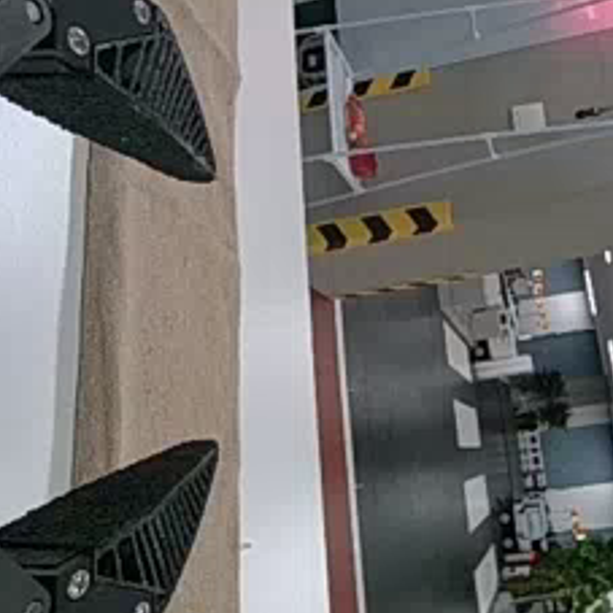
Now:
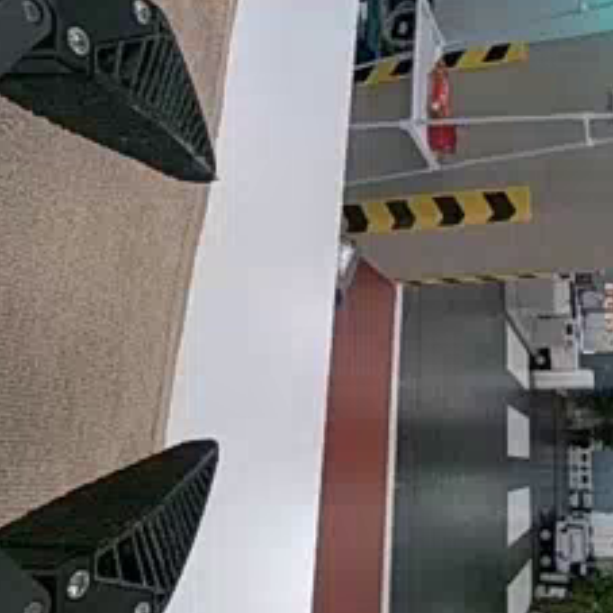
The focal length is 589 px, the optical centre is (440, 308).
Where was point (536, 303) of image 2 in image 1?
[469, 299]
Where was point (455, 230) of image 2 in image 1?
[384, 246]
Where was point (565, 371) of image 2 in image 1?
[504, 359]
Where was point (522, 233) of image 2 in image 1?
[446, 242]
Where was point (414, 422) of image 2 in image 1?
[366, 427]
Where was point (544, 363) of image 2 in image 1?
[483, 354]
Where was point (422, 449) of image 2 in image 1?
[377, 453]
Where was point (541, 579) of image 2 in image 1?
[505, 560]
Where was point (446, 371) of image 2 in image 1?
[391, 375]
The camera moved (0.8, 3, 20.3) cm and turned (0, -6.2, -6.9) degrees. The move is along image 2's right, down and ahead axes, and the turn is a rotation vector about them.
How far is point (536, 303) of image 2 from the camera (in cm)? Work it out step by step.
Same point in image 1: (469, 299)
Lens distortion: small
With the camera's turn undone = (469, 299) rotated by (0, 6.2, 6.9) degrees = (534, 306)
Disparity in y = 306 - 303 = 3 px, too small to triangulate
Estimated depth ≈ 686.6 cm
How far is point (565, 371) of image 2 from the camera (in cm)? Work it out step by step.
Same point in image 1: (504, 359)
Lens distortion: small
With the camera's turn undone = (504, 359) rotated by (0, 6.2, 6.9) degrees = (563, 371)
Disparity in x = 563 - 565 = -2 px, too small to triangulate
Estimated depth ≈ 896.5 cm
